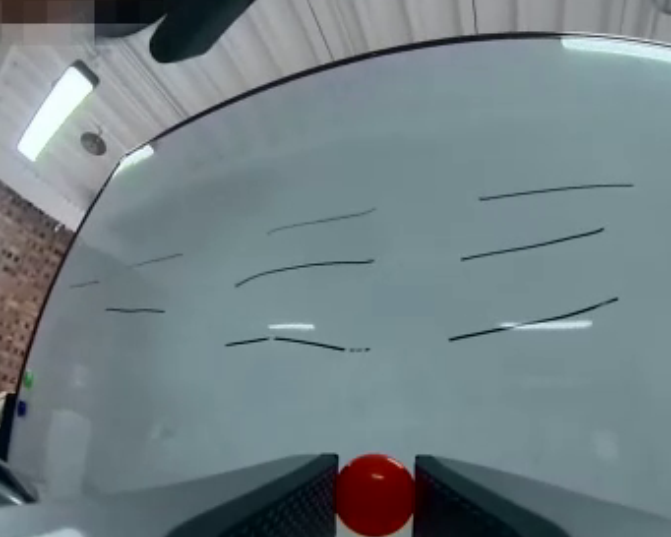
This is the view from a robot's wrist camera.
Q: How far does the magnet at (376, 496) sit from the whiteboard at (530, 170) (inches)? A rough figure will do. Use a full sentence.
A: The whiteboard at (530, 170) and the magnet at (376, 496) are 9 inches apart.
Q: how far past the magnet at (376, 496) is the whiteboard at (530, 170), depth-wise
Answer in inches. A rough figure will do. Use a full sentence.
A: The whiteboard at (530, 170) sits deeper in the scene than the magnet at (376, 496), by 4 inches.
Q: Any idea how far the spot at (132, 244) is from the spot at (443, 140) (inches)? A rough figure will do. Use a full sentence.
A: The vector from the spot at (132, 244) to the spot at (443, 140) has a length of 16 inches.
